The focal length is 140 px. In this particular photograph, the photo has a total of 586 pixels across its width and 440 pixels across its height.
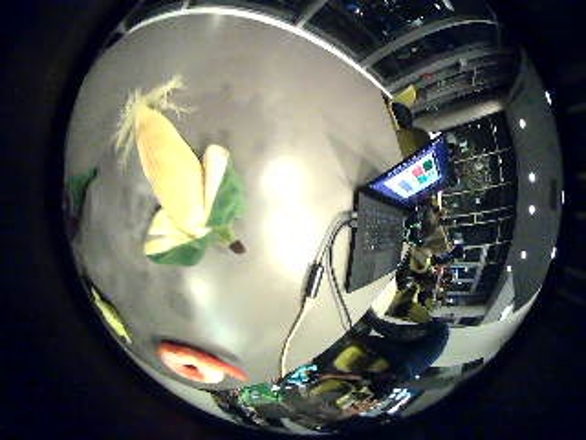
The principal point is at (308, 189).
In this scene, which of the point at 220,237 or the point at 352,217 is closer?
the point at 220,237

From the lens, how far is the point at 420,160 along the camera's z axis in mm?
246

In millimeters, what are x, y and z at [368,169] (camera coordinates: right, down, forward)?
(180, -45, 408)

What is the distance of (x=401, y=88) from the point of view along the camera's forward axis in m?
2.245

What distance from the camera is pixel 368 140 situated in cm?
44.6

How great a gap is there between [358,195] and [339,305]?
272mm

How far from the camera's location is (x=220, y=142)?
17.0 cm

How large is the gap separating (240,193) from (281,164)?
3.98 inches

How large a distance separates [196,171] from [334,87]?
1.443ft

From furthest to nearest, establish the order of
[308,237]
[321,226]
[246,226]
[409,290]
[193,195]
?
[409,290] > [321,226] > [308,237] > [246,226] > [193,195]

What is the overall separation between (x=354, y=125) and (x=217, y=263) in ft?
1.528

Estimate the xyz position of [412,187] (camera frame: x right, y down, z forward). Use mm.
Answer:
(305, 11, 353)

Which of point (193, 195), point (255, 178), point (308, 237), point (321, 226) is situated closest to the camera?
point (193, 195)

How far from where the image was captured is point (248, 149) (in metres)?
0.195

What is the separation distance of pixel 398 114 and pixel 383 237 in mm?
1753

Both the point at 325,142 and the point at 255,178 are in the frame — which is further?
the point at 325,142

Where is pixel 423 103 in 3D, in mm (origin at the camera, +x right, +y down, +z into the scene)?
(2928, -2092, 2550)

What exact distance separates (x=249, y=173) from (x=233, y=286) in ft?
0.549

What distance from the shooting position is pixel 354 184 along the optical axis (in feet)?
1.132

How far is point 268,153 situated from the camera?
0.216 meters

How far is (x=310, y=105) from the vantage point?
0.295m

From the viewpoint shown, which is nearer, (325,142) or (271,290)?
(271,290)

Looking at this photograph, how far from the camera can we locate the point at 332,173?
0.300 meters
